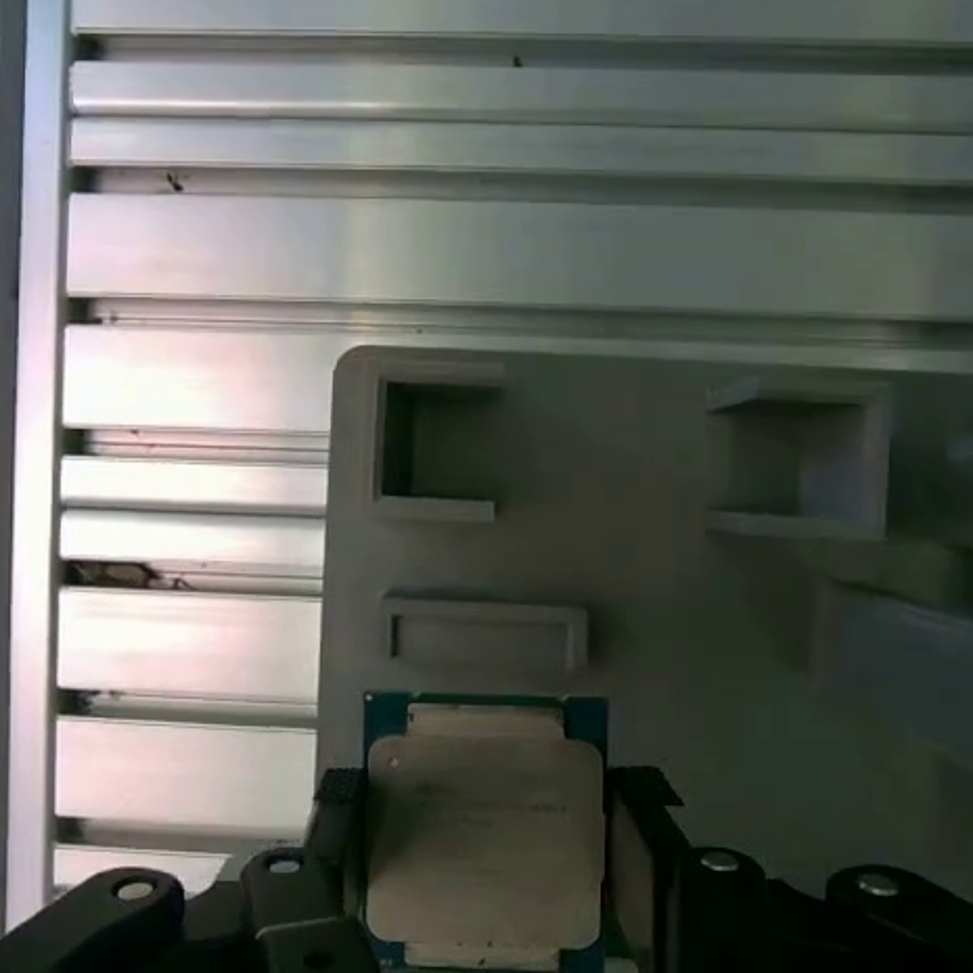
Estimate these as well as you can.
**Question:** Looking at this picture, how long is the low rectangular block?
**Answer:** ~5.5 cm.

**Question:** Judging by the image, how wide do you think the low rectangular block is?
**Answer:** ~1.8 cm.

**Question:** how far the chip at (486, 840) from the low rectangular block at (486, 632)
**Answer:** ~8.3 cm.

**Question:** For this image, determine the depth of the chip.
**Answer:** ~14.9 cm.

